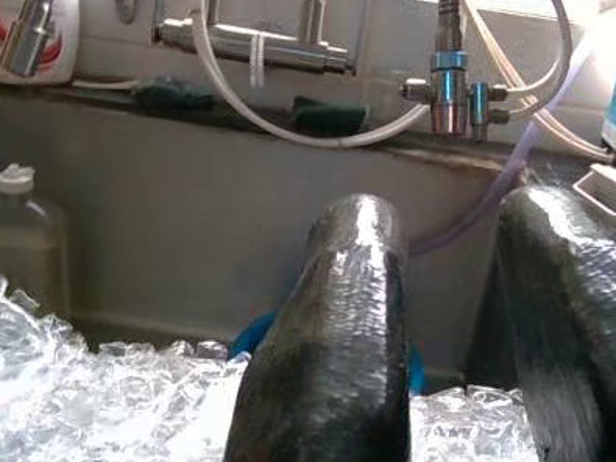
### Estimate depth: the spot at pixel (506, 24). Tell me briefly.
54.3 cm from the camera.

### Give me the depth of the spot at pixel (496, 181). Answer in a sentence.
I'd estimate 53.7 cm.

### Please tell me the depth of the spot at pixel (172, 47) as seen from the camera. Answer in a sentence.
I'd say 56.9 cm.

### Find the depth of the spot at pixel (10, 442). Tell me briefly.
12.7 cm from the camera.

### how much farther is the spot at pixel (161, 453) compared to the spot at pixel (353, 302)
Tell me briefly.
Just about 6.2 cm.

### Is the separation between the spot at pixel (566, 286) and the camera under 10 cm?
yes

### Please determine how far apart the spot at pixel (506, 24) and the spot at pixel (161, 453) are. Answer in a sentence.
My estimate is 51.8 cm.

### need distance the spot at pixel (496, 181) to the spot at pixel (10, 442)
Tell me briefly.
roughly 47.4 cm

